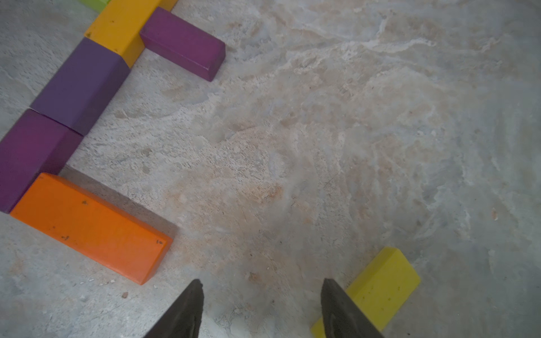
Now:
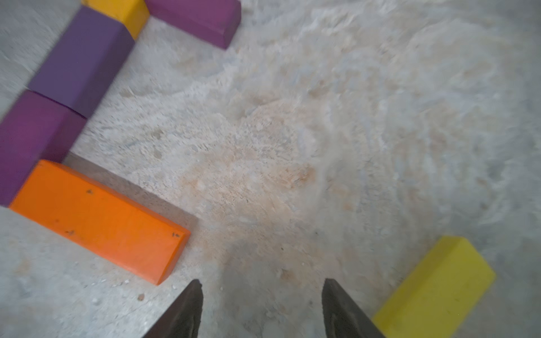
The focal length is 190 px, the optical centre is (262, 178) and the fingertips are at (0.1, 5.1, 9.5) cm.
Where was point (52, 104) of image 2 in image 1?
[53, 123]
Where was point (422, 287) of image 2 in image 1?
[363, 289]
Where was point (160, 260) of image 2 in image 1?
[145, 263]
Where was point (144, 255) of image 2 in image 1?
[130, 258]
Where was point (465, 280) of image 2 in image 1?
[396, 283]
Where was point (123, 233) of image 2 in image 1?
[112, 239]
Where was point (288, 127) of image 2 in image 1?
[262, 151]
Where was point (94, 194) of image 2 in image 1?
[88, 204]
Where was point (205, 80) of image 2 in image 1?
[191, 107]
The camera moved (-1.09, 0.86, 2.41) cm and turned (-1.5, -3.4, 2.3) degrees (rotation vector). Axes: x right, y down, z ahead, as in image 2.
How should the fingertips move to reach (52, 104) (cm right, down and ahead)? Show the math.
Same point in image 1: (53, 123)
Lens distortion: small
Corrected for the turn = (53, 123) rotated by (1.5, 3.4, -2.3) degrees = (73, 129)
Parallax in y = 129 - 104 = 25 px
Pixels from centre = 129 - 178 = -49 px
Depth = (focal length * move down - pixels from centre * move ahead) / parallax = (190 * 0.86 - (-49) * 2.41) / 25 = (163.4 - (-118.09)) / 25 = 281.49 / 25 = 11.3 cm
Right of the camera ≈ -12.5 cm
Down from the camera ≈ -4.2 cm
From the fingertips = (right, down, depth) - fingertips = (-12.5, -4.2, 11.3) - (0.1, 5.1, 9.5) = (-12.6, -9.3, 1.8) cm
Between the fingers? no
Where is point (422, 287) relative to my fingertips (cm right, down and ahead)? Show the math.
Same point in image 1: (363, 289)
Lens distortion: small
Corrected for the turn = (363, 289) rotated by (1.5, 3.4, -2.3) degrees = (381, 282)
Parallax in x = 381 - 422 = -41 px
Pixels from centre = 381 - 262 = 119 px
Depth = (focal length * move right - pixels from centre * move ahead) / parallax = (190 * (-1.09) - 119 * 2.41) / (-41) = (-207.1 - 286.79) / (-41) = -493.89 / (-41) = 12.0 cm
Right of the camera ≈ 10.2 cm
Down from the camera ≈ 6.4 cm
From the fingertips = (right, down, depth) - fingertips = (10.2, 6.4, 12.0) - (0.1, 5.1, 9.5) = (10.1, 1.3, 2.5) cm
Between the fingers? no
